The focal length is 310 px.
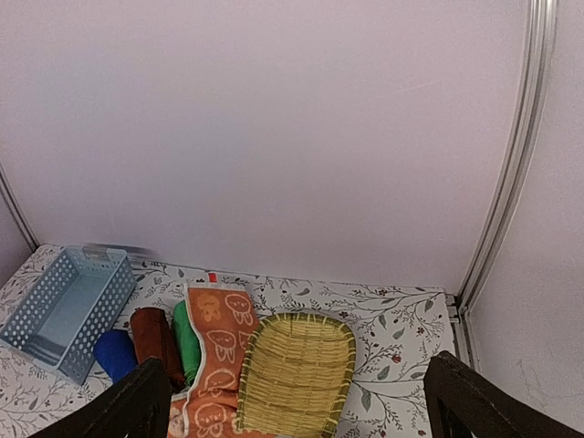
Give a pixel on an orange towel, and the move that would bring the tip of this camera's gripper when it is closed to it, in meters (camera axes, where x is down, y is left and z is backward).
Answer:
[214,356], offset (0.143, 0.112, -0.304)

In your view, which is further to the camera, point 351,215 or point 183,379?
point 351,215

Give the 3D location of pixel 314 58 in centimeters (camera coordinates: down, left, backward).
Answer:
(-20.9, -2.8, -37.5)

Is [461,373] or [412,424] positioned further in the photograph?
[412,424]

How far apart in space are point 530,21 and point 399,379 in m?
0.552

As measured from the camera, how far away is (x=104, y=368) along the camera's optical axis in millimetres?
408

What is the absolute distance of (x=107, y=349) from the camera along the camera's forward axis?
0.411 metres

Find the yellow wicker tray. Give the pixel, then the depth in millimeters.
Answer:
(306, 319), 496 millimeters

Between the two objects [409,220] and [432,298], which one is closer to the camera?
[409,220]

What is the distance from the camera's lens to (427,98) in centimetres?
37.4

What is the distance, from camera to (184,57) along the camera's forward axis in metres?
0.398

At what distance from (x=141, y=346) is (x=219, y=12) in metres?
0.501

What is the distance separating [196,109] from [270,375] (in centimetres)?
42.2

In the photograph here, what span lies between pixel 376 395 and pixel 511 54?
522mm

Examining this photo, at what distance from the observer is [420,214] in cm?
48.1

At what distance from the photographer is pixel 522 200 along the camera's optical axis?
0.384m

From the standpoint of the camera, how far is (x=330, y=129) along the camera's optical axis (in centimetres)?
42.9

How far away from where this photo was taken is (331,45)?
0.360 metres

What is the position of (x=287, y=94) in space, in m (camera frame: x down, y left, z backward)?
(-0.170, 0.008, -0.410)
